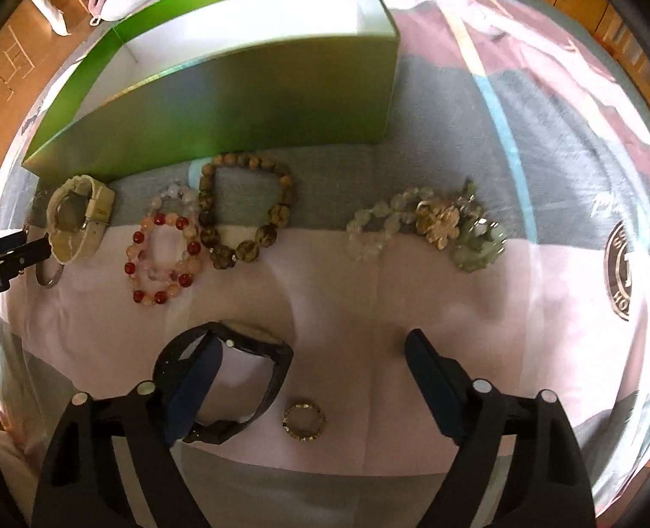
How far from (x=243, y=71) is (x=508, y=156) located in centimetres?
16.7

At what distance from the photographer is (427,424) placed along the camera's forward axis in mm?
109

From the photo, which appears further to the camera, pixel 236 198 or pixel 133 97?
pixel 236 198

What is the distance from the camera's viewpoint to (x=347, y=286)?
12.6 cm

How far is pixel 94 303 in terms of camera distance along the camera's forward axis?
0.131 meters

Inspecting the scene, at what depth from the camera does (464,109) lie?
0.474 feet

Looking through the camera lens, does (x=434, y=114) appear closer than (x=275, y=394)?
No

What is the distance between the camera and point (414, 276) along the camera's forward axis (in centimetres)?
12.4

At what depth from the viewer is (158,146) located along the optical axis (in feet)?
0.401

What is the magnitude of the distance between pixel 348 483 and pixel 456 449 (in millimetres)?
61

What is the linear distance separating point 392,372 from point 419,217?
77mm

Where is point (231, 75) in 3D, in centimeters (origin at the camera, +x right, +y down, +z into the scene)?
(-3.8, -7.9, 8.3)

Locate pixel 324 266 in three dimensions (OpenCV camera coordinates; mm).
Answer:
(0, 1, 128)

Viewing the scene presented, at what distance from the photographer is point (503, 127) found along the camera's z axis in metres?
0.140

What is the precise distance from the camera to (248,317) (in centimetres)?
12.5

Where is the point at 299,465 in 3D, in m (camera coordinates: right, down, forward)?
(-0.012, 0.106, 0.107)

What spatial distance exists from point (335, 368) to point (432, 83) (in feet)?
0.663

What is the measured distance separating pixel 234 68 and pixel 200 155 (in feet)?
0.241

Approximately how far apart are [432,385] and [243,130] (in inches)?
5.80

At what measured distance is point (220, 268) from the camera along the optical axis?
0.420 feet

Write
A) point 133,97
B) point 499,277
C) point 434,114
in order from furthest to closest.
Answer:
point 434,114 > point 499,277 > point 133,97

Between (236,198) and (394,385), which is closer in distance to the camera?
(394,385)

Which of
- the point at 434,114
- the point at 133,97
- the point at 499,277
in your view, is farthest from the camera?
the point at 434,114
